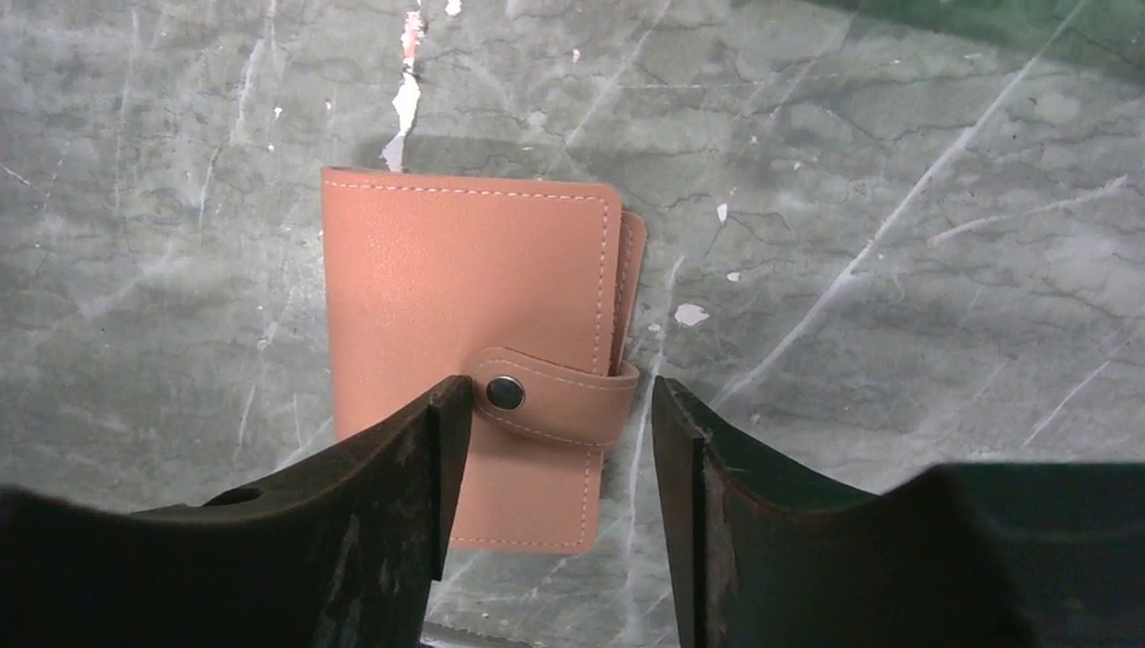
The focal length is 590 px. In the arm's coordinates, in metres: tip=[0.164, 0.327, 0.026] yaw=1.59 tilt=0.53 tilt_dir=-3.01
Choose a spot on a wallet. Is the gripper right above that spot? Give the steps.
Wallet: at (482, 266)
Where the gripper would land: (560, 394)
Offset right in the picture ≈ -0.018 m
Offset up in the picture ≈ 0.033 m
Picture right, in the arm's axes = (cos(yaw), sin(yaw)) = (cos(1.59), sin(1.59)) = (-0.019, 1.000)
Picture up, in the arm's axes = (-sin(yaw), cos(yaw)) = (-1.000, -0.019)
Move = offset right × picture right + offset up × picture up = -0.018 × (-0.019, 1.000) + 0.033 × (-1.000, -0.019) = (-0.033, -0.019) m
Goal = tip + move = (0.164, 0.327) + (-0.033, -0.019) = (0.131, 0.308) m
Distance to move = √((-0.033)² + (-0.019)²) = 0.038 m
Lined up (within 0.02 m)? 0.038 ≥ 0.02, so no
